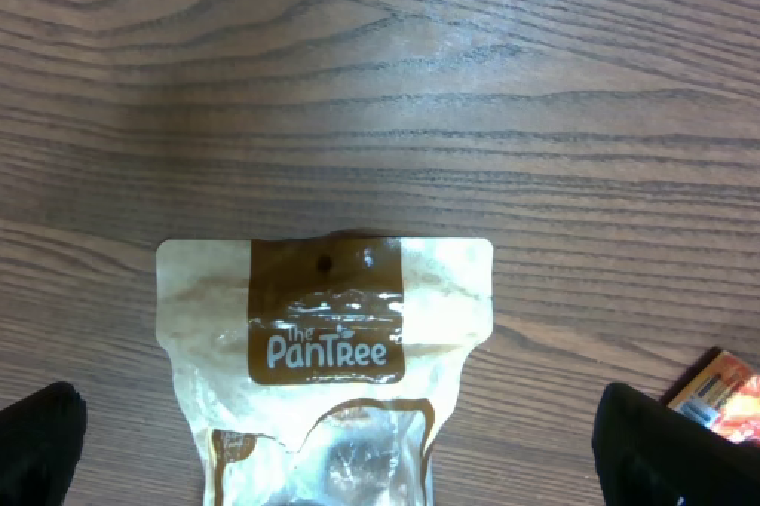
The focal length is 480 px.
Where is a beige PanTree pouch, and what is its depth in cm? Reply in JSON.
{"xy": [321, 330], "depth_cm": 21.5}
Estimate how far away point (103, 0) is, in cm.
19.5
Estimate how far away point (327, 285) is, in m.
0.22
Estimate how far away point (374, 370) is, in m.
0.21
